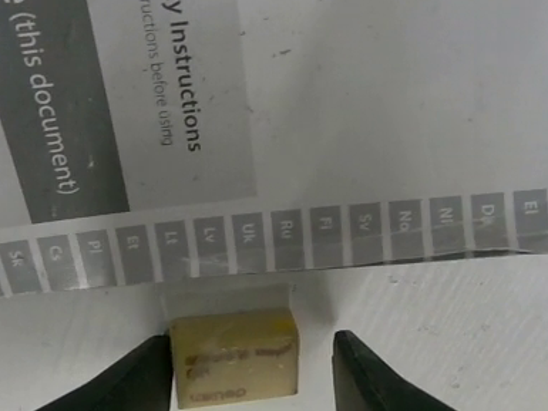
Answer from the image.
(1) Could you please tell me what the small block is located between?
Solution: The small block is between the two dark gripper fingers.
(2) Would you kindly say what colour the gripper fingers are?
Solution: The gripper fingers are black.
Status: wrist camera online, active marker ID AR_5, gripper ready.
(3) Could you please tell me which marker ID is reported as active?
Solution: The active marker ID is AR_5.
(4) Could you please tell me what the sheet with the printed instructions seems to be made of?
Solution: It seems to be made of paper.
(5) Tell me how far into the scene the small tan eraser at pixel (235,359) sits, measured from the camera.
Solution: Around 14.4 cm
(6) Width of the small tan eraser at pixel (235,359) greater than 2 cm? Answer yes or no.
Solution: Yes
